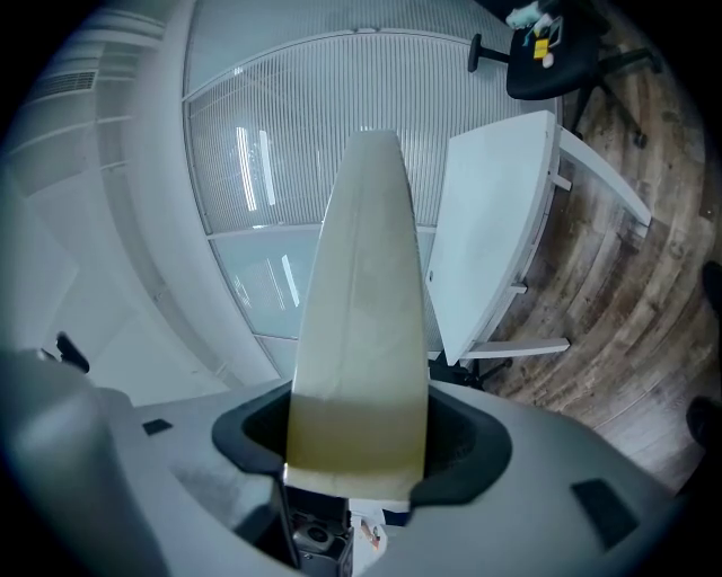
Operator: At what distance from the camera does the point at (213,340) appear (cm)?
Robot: 186.5 centimeters
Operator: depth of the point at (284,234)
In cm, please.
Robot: 98.3 centimeters
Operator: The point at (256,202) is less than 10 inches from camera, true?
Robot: no
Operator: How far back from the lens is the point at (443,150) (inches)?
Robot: 25.1 inches
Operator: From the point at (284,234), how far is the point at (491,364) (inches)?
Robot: 74.8 inches
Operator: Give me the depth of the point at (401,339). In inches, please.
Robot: 3.3 inches
